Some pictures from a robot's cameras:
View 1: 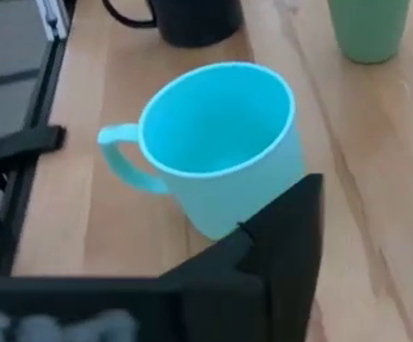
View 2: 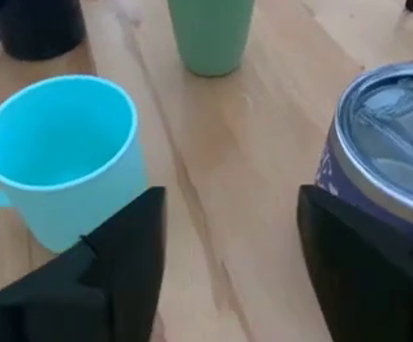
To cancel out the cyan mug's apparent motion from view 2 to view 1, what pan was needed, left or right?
right
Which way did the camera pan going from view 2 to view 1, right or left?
left
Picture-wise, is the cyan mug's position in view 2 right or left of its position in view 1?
left
